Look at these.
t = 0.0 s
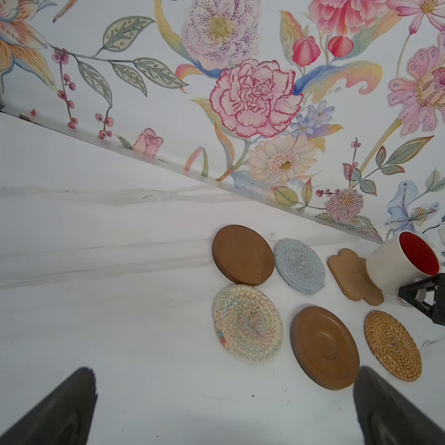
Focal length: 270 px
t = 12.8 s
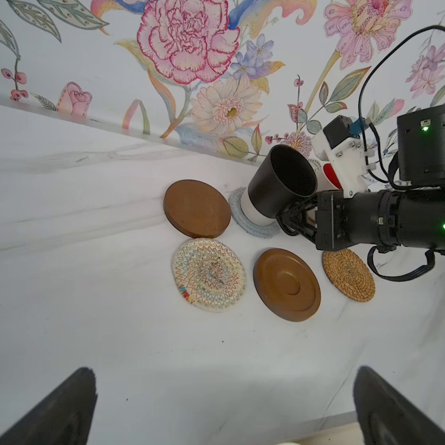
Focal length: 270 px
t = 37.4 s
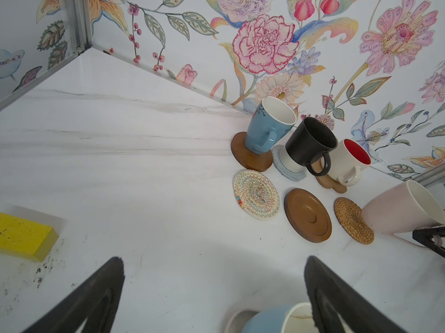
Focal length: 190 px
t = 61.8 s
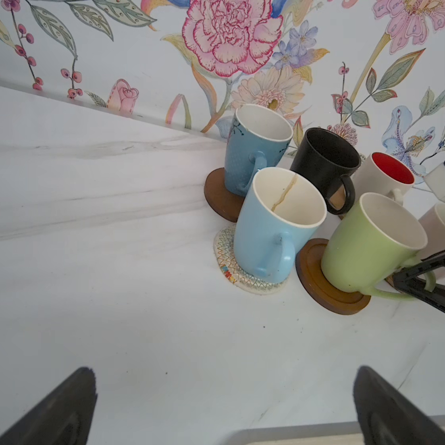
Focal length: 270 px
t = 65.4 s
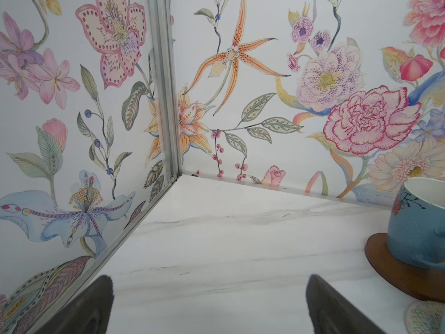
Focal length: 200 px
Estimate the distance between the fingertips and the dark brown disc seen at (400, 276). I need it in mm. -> 331 mm
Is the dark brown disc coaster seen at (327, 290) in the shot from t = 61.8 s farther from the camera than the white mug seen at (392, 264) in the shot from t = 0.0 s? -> no
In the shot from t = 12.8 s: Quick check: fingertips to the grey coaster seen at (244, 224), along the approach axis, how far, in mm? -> 334 mm
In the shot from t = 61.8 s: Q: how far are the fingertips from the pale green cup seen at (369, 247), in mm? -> 253 mm
